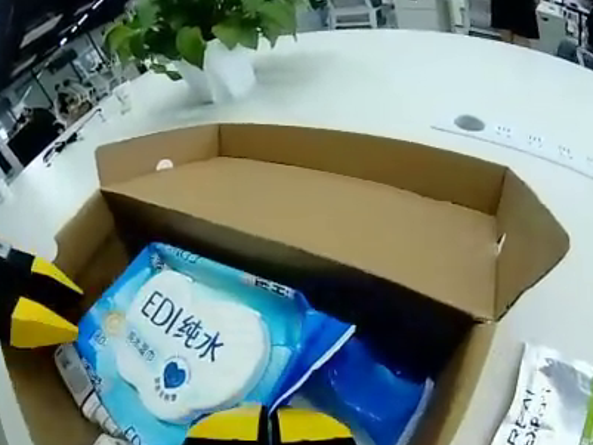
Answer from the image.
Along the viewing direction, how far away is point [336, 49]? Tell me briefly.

Estimated at 68.7 cm.

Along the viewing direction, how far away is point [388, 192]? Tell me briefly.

Estimated at 23.1 cm.

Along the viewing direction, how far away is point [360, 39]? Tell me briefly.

Estimated at 73.4 cm.

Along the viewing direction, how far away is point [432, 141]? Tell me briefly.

Estimated at 31.7 cm.

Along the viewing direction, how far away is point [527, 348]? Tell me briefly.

Estimated at 14.4 cm.

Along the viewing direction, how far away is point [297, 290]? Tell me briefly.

Estimated at 14.6 cm.

